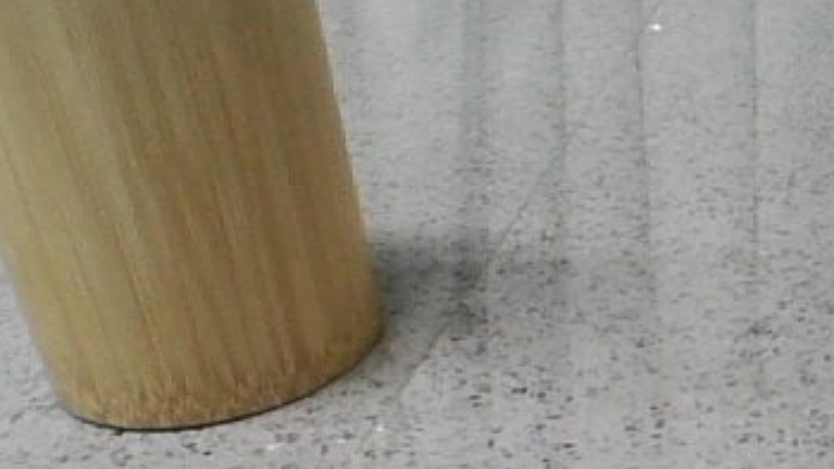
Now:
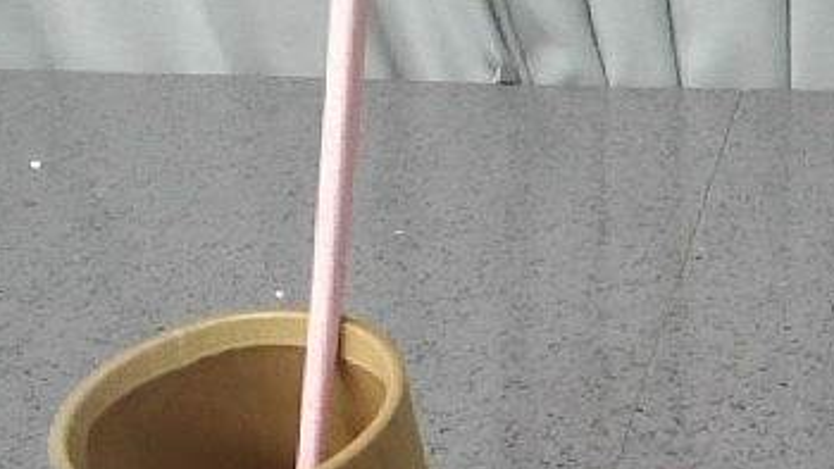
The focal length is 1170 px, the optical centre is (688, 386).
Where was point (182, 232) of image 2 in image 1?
hidden
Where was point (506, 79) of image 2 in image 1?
out of view
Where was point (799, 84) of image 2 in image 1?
out of view
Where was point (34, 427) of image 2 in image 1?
out of view
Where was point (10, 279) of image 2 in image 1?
out of view
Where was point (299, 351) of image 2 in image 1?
out of view
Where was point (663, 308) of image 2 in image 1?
[614, 64]
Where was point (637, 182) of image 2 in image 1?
out of view
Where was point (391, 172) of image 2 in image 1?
out of view
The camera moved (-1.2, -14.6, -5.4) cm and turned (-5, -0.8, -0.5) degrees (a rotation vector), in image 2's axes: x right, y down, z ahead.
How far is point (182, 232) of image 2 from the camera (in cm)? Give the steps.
Same point in image 1: hidden, so can't triangulate
Depth ~ 62.9 cm
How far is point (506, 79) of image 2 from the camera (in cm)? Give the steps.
Same point in image 1: out of view, so can't triangulate
Depth ~ 77.2 cm
